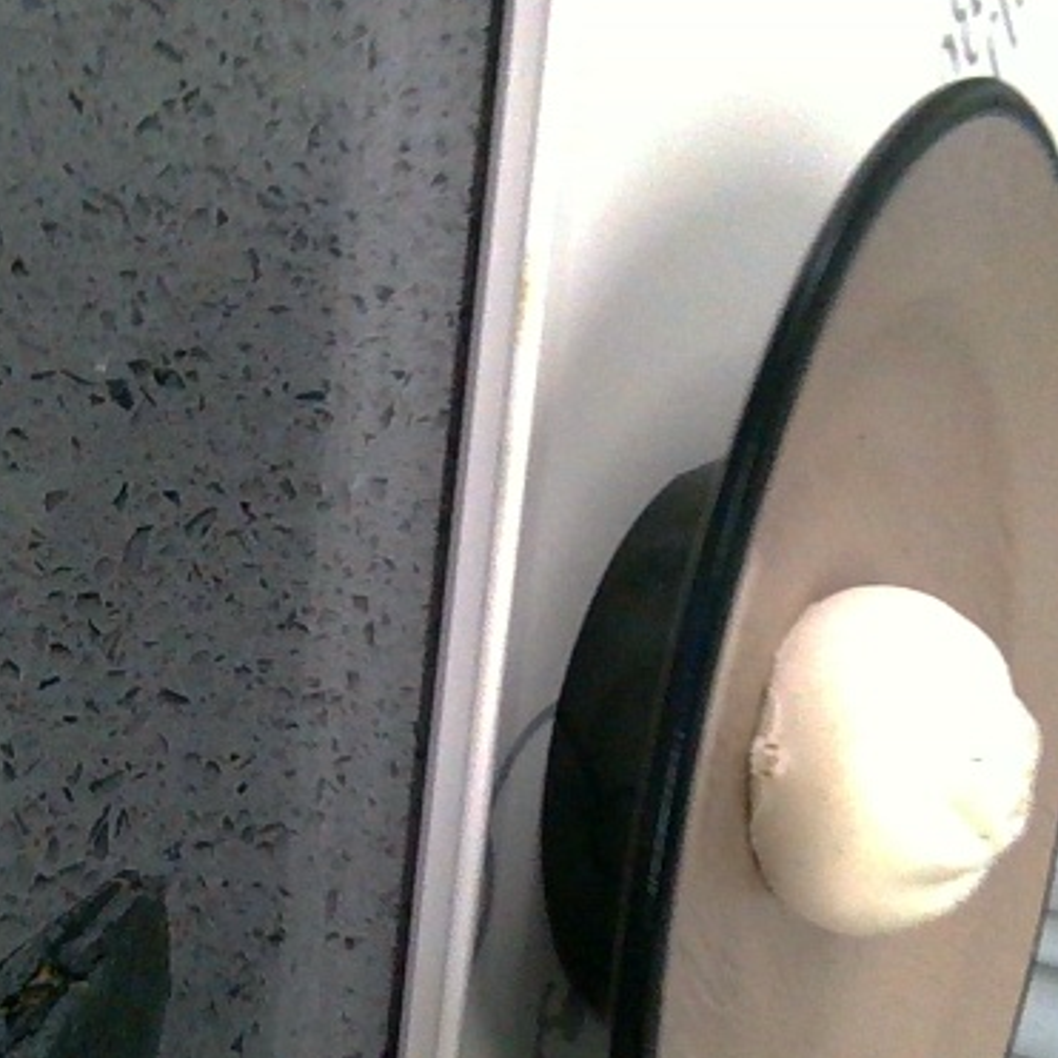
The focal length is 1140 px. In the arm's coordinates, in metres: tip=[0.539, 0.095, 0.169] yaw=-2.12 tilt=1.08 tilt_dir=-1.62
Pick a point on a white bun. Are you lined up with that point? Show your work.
White bun: pixel (891, 762)
Spot straight below the gripper: (202, 832)
Gap right in the image ≈ 0.080 m
Gap up in the image ≈ 0.002 m
Image right, in the arm's axes = (cos(yaw), sin(yaw)) = (cos(-2.12), sin(-2.12)) = (-0.522, -0.853)
Image up, in the arm's axes = (-sin(yaw), cos(yaw)) = (0.853, -0.522)
Move = gap right × image right + gap up × image up = 0.080 × (-0.522, -0.853) + 0.002 × (0.853, -0.522) = (-0.040, -0.069) m
Target = tip + move = (0.539, 0.095) + (-0.040, -0.069) = (0.499, 0.026) m
Length of the move = √((-0.040)² + (-0.069)²) = 0.080 m
Lined up (within 0.02 m)? 0.080 ≥ 0.02, so no
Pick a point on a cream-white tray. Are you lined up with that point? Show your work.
Cream-white tray: pixel (742, 126)
Spot straight below the gripper: (202, 832)
Gap right in the image ≈ 0.114 m
Gap up in the image ≈ 0.109 m
Image right, in the arm's axes = (cos(yaw), sin(yaw)) = (cos(-2.12), sin(-2.12)) = (-0.522, -0.853)
Image up, in the arm's axes = (-sin(yaw), cos(yaw)) = (0.853, -0.522)
Move = gap right × image right + gap up × image up = 0.114 × (-0.522, -0.853) + 0.109 × (0.853, -0.522) = (0.033, -0.154) m
Target = tip + move = (0.539, 0.095) + (0.033, -0.154) = (0.572, -0.059) m
Length of the move = √(0.033² + (-0.154)²) = 0.157 m
Lined up (within 0.02 m)? 0.157 ≥ 0.02, so no
